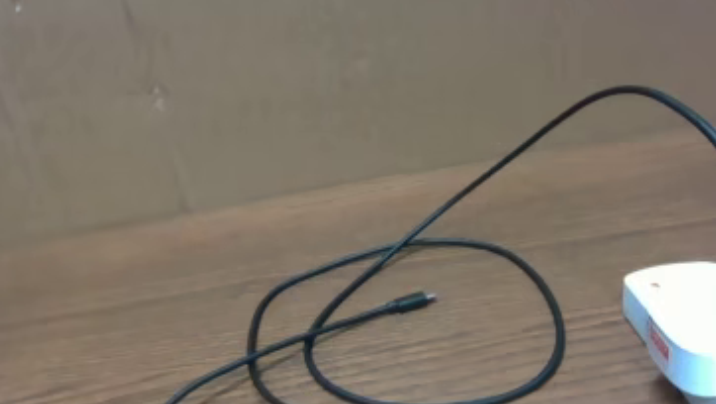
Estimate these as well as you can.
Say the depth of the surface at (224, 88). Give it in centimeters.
That's 59.0 centimeters.

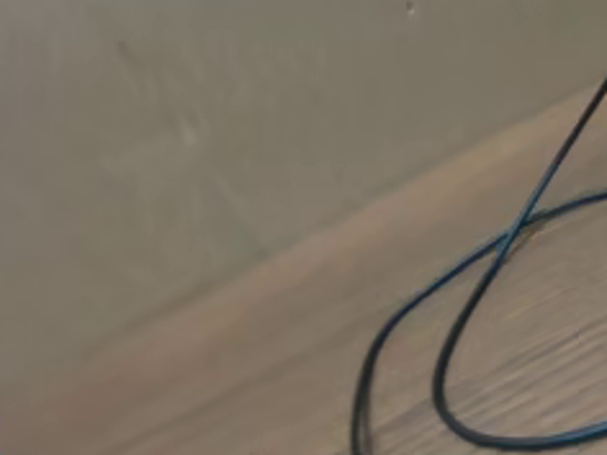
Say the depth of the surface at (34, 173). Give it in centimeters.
That's 65.9 centimeters.

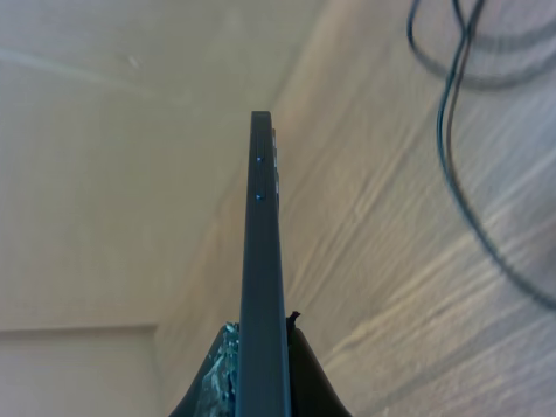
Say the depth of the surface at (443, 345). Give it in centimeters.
That's 33.3 centimeters.

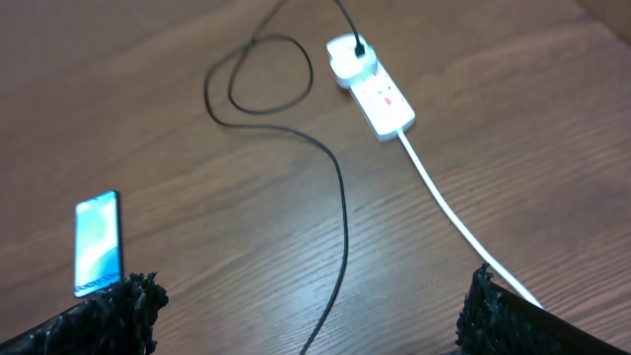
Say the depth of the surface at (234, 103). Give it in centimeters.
That's 56.9 centimeters.

